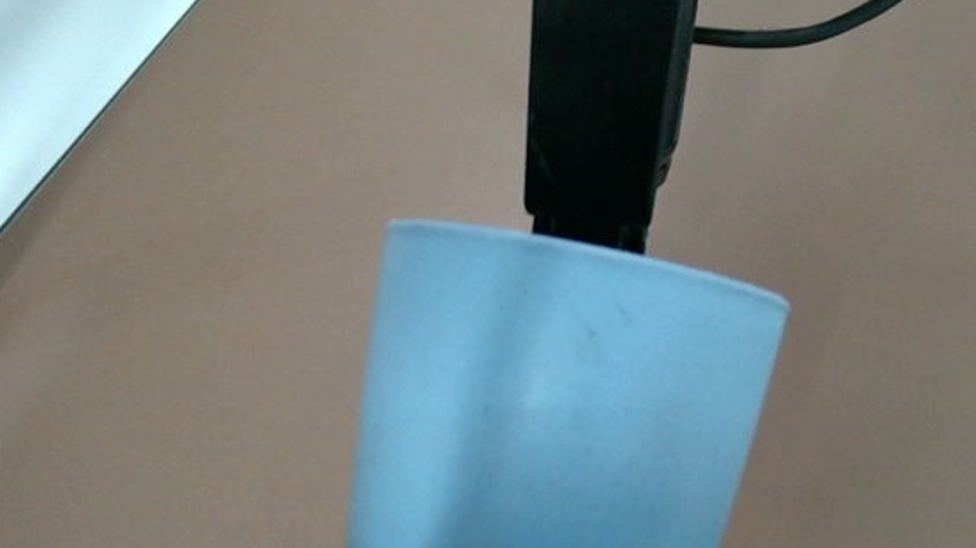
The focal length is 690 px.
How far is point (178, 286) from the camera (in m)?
0.575
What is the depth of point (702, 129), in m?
0.682
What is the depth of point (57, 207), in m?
0.584
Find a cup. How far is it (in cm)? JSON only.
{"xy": [566, 392], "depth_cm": 11.0}
